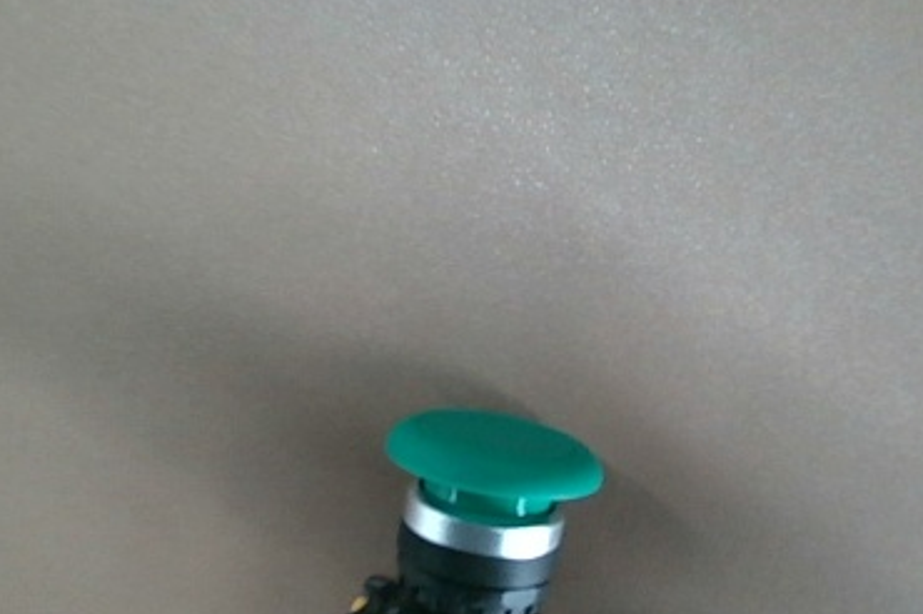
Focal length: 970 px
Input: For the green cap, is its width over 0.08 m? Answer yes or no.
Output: no
